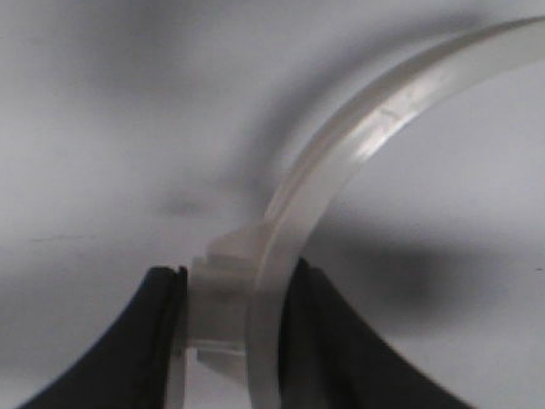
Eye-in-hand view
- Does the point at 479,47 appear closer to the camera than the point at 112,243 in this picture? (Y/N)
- Y
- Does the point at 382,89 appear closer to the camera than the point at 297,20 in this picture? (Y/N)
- Y
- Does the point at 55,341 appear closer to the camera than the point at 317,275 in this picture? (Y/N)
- N
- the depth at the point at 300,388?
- The point at 300,388 sits about 10.2cm away.
